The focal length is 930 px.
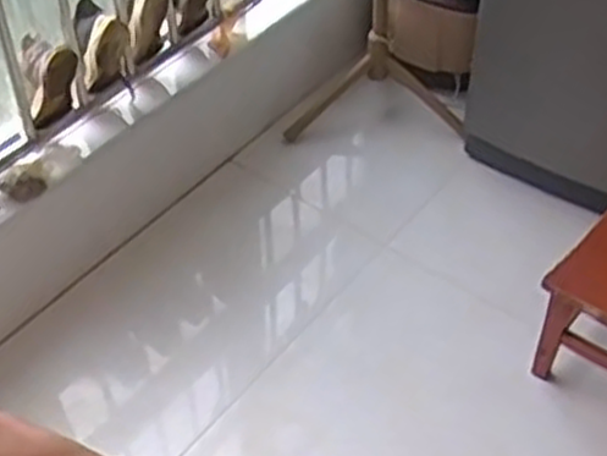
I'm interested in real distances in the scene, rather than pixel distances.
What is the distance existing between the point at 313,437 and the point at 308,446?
0.021m

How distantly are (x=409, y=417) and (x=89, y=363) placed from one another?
737 mm

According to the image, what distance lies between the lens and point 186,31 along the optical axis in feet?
6.225

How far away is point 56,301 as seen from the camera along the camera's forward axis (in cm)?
195.9

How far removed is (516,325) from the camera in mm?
1779

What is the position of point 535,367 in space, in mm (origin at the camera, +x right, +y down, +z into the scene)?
(427, 256, 1703)

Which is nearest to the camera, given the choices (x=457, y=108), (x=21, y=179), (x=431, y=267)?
(x=21, y=179)

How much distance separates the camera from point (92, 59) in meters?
1.689

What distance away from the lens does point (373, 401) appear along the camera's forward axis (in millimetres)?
1796

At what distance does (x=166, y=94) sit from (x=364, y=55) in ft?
1.518

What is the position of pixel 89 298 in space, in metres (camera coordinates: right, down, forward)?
(-0.465, 0.154, 2.028)

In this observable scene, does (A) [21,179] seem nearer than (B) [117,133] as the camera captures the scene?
Yes

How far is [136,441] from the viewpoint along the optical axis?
2152mm

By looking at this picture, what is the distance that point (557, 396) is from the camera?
5.521 ft

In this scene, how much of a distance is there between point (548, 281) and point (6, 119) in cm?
100.6

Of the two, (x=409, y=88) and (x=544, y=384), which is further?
(x=409, y=88)

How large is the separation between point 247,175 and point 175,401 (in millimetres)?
570

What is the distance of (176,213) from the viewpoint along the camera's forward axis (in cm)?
211.8

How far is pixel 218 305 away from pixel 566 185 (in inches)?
34.44

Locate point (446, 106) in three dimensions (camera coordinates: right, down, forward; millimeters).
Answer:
(324, -274, 2090)

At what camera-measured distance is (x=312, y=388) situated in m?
1.816

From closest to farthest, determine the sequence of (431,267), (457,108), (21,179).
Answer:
(21,179) < (431,267) < (457,108)

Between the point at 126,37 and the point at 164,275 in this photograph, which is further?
the point at 164,275
